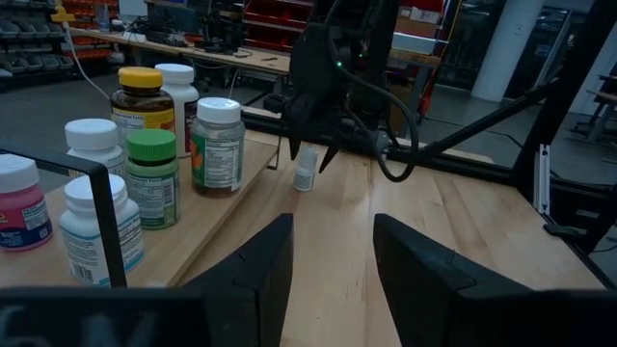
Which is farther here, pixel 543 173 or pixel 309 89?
pixel 543 173

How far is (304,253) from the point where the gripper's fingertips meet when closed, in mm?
305

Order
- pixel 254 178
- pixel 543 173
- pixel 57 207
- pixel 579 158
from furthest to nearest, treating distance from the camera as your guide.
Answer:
1. pixel 579 158
2. pixel 543 173
3. pixel 254 178
4. pixel 57 207

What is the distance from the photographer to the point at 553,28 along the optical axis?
4700 mm

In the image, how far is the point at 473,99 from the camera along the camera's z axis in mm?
5347

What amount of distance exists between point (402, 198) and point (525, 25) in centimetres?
561.8

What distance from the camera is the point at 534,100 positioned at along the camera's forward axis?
0.661 meters

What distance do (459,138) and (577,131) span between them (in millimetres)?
5251

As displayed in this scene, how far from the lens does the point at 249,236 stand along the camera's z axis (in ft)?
1.359

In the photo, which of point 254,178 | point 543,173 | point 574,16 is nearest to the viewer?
point 254,178

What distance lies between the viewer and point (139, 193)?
0.308 m

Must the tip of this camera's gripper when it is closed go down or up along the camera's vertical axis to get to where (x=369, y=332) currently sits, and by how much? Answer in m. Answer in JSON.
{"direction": "down", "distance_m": 0.138}

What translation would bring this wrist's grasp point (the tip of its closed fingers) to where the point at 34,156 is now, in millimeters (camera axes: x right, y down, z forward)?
(-160, -30, 58)

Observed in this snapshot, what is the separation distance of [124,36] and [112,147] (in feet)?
10.276

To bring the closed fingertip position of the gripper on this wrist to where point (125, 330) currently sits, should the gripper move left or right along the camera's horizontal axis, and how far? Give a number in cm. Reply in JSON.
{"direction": "left", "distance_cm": 3.1}

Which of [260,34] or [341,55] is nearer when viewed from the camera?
[341,55]

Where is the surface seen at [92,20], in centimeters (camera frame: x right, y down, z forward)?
(-213.8, -152.7, 301.9)

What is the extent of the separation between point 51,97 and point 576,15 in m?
6.948

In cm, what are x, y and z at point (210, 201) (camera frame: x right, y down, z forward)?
(-12.7, 3.2, 39.6)

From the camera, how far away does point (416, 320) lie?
7.5 centimetres

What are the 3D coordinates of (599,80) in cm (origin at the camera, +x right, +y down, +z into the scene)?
(387.7, -129.4, 415.3)

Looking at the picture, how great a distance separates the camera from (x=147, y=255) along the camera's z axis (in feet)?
0.973

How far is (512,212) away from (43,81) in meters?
4.778

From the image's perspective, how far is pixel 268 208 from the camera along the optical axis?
0.481m

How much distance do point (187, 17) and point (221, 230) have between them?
11.093 ft

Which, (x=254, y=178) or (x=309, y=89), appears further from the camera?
(x=254, y=178)

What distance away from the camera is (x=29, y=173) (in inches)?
10.28
